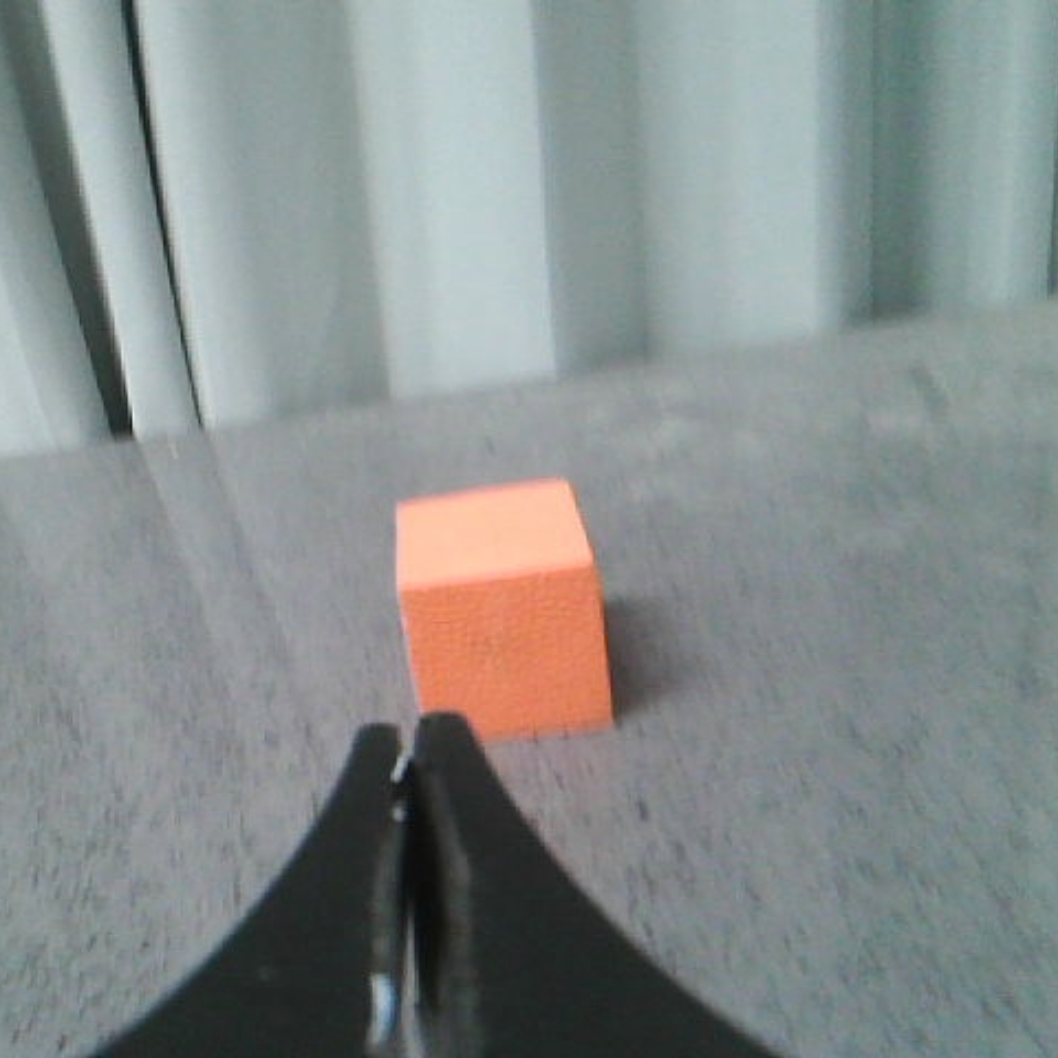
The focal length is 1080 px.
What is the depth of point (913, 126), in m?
0.628
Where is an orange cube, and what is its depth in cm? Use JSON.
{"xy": [494, 563], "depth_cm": 32.7}
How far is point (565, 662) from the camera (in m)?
0.334
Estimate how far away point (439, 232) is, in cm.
64.2
